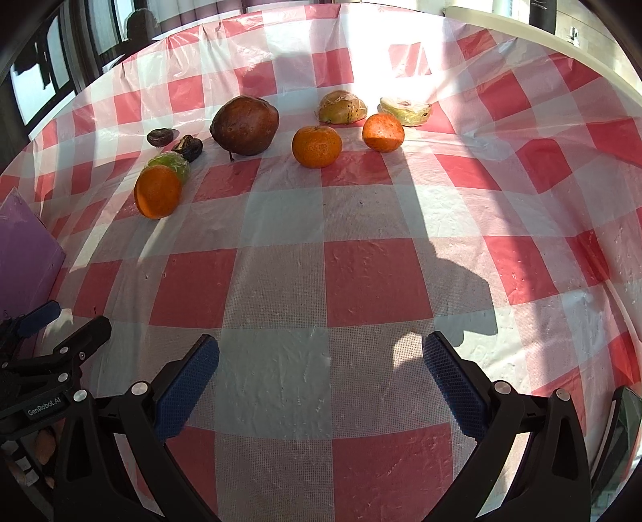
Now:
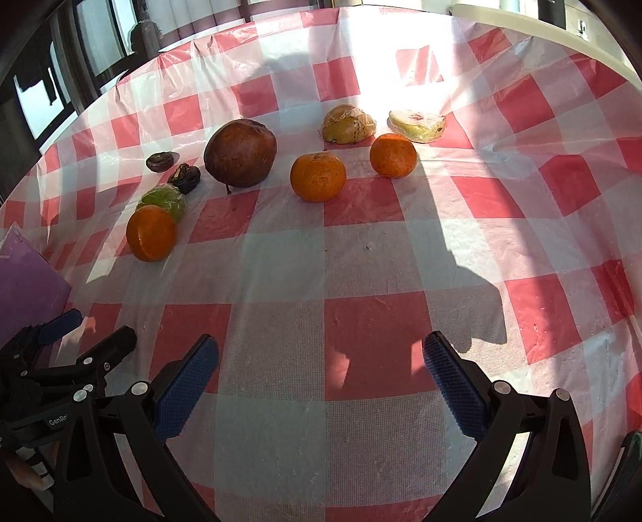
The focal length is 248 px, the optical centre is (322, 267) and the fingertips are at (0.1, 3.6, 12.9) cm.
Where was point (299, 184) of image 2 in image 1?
[300, 150]
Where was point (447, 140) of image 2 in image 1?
[432, 125]
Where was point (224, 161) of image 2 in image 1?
[232, 130]
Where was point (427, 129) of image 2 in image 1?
[414, 113]
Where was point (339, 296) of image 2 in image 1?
[337, 240]
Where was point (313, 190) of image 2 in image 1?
[313, 155]
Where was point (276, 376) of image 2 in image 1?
[281, 306]
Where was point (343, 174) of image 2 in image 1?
[339, 145]
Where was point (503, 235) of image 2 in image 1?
[481, 201]
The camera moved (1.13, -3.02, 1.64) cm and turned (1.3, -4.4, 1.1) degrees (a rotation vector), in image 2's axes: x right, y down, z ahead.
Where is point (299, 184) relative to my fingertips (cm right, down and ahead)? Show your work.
In image 1: (300, 150)
Lens distortion: too large to triangulate
Depth ≈ 17.1 cm
Right of the camera ≈ -1.7 cm
Down from the camera ≈ -5.9 cm
Offset = (right, down, depth) - fingertips = (-1.7, -5.9, 17.1) - (0.1, 3.6, 12.9) = (-1.8, -9.5, 4.2) cm
Between the fingers? no
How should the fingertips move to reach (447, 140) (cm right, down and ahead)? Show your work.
In image 1: (432, 125)
Lens distortion: too large to triangulate
Depth ≈ 22.7 cm
Right of the camera ≈ 14.0 cm
Down from the camera ≈ -14.3 cm
Offset = (right, down, depth) - fingertips = (14.0, -14.3, 22.7) - (0.1, 3.6, 12.9) = (13.9, -17.9, 9.8) cm
Between the fingers? no
